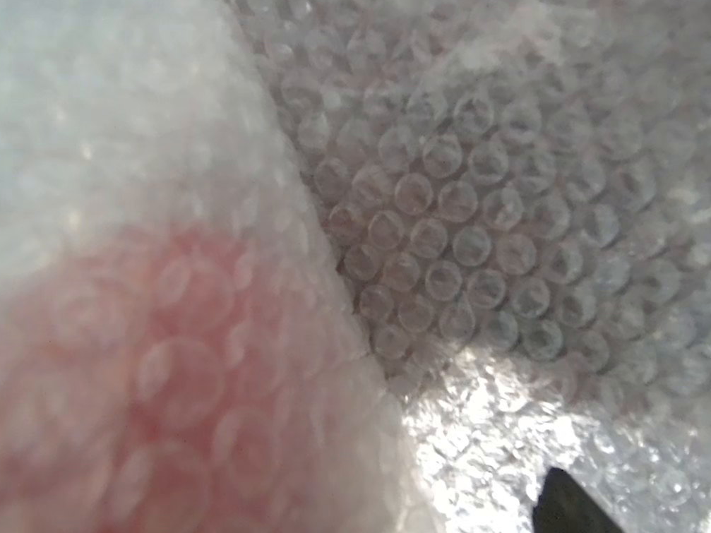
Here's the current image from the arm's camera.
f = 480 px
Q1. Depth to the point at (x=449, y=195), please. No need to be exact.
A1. Approximately 11 cm.

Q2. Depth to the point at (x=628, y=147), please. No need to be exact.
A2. Approximately 10 cm.

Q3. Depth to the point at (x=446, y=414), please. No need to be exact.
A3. Approximately 13 cm.

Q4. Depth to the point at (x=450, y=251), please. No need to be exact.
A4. Approximately 12 cm.

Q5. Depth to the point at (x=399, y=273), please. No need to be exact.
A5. Approximately 12 cm.

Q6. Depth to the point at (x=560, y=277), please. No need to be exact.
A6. Approximately 11 cm.

